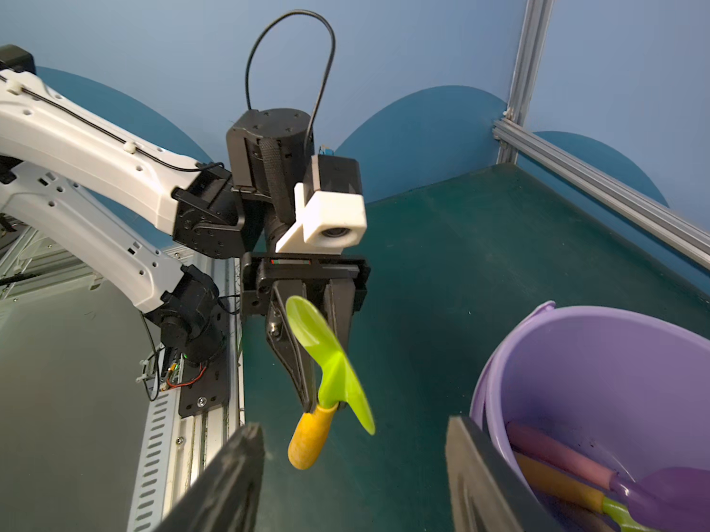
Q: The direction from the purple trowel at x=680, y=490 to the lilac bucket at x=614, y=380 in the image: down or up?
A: up
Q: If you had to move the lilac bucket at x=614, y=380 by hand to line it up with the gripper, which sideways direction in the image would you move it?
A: left
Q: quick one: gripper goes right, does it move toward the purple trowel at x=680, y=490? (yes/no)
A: yes
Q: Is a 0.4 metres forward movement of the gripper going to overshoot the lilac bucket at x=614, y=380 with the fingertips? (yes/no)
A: yes
